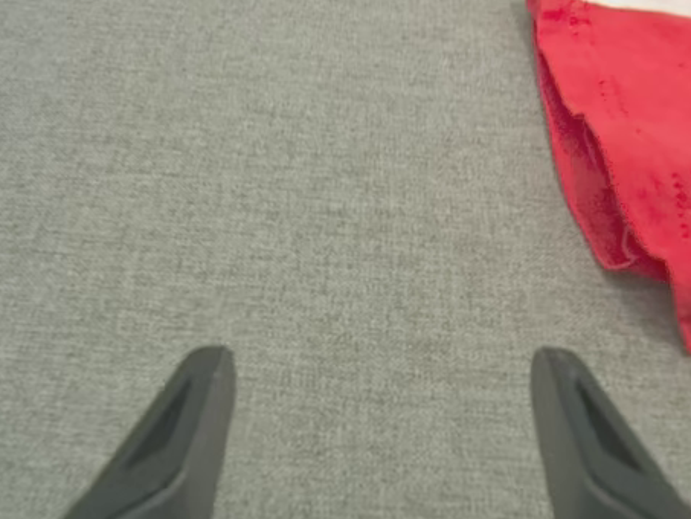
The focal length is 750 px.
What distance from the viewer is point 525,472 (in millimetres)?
140

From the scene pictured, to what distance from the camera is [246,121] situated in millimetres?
207

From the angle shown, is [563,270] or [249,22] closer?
[563,270]

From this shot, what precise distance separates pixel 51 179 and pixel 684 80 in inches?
6.93

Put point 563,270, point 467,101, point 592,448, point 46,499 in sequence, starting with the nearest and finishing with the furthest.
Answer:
point 592,448, point 46,499, point 563,270, point 467,101

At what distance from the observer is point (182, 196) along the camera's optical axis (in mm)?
185

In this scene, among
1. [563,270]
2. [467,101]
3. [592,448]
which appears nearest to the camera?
[592,448]

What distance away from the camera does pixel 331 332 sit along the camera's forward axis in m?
0.159

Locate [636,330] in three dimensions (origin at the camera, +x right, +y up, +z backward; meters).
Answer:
(0.065, -0.015, -0.163)

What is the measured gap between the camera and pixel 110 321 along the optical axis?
0.518 feet

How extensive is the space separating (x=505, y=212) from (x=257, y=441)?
86mm

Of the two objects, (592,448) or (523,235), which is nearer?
(592,448)

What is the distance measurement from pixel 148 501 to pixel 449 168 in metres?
0.139

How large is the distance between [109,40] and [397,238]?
4.60 inches

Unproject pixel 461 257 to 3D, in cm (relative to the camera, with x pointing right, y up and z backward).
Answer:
(2.8, 0.1, -17.5)

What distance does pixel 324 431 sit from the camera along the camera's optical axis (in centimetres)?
14.4

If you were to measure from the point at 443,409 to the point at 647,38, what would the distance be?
147 mm

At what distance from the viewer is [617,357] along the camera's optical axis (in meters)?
0.158

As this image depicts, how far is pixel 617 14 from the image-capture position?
0.236 meters

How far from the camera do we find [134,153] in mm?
195

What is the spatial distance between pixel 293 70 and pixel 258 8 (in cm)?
4.0

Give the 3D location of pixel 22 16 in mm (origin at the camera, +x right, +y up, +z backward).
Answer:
(-101, 76, -241)

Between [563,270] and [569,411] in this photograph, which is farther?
[563,270]
